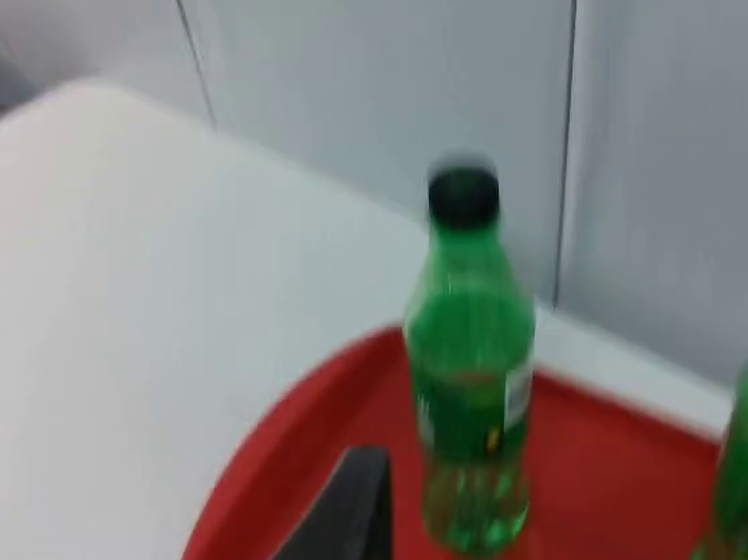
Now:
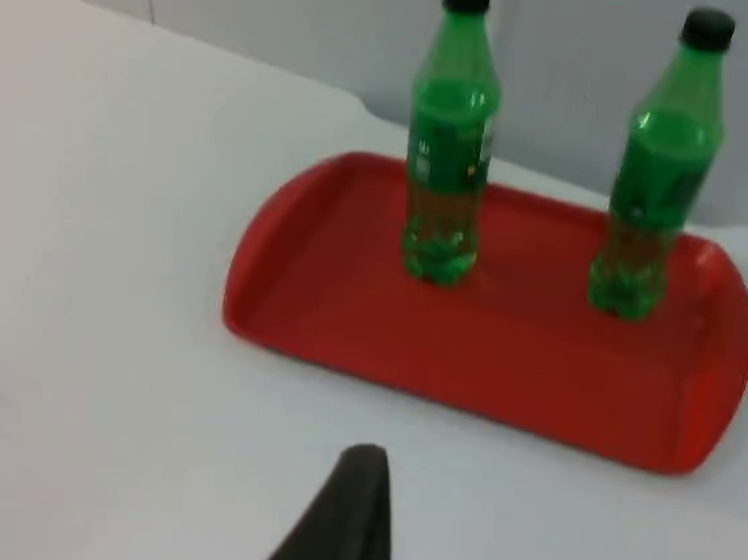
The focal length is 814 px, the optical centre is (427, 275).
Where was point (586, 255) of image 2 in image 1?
[693, 511]
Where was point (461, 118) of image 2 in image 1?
[468, 379]
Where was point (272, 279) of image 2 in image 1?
[248, 537]
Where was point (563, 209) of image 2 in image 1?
[666, 429]
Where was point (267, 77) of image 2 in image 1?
[323, 210]
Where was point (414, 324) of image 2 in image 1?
out of view
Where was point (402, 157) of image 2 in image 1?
hidden
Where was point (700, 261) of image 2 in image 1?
out of view
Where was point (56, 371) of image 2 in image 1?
out of view
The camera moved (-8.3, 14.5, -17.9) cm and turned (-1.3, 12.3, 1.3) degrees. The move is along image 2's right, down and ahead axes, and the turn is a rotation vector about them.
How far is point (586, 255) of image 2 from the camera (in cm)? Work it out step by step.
In image 1: (693, 511)
Lens distortion: small
With the camera's turn undone = (693, 511) rotated by (1.3, -12.3, -1.3) degrees = (513, 477)
Disparity in y = 477 - 255 = 222 px
Pixels from centre = 477 - 275 = 202 px
Depth = (focal length * move down - pixels from centre * move ahead) / disparity = (814 * 14.5 - 202 * (-17.9)) / 222 = (11803 - (-3615.8)) / 222 = 15418.8 / 222 = 69.5 cm
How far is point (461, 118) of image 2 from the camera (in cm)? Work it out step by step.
In image 1: (468, 379)
Lens distortion: small
With the camera's turn undone = (468, 379) rotated by (1.3, -12.3, -1.3) degrees = (294, 362)
Disparity in y = 362 - 118 = 244 px
Pixels from centre = 362 - 275 = 87 px
Depth = (focal length * move down - pixels from centre * move ahead) / disparity = (814 * 14.5 - 87 * (-17.9)) / 244 = (11803 - (-1557.3)) / 244 = 13360.3 / 244 = 54.8 cm
